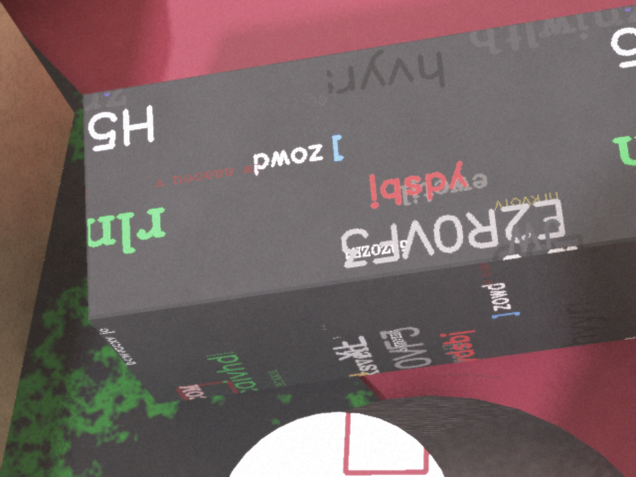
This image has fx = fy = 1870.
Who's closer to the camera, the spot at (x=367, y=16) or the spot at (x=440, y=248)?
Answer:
the spot at (x=440, y=248)
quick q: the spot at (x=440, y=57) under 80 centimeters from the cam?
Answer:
yes
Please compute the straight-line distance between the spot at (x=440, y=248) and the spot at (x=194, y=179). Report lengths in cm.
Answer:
7.4 centimeters
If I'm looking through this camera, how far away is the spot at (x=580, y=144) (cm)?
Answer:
50.4 centimeters
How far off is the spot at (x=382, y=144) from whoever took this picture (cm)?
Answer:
51.5 centimeters
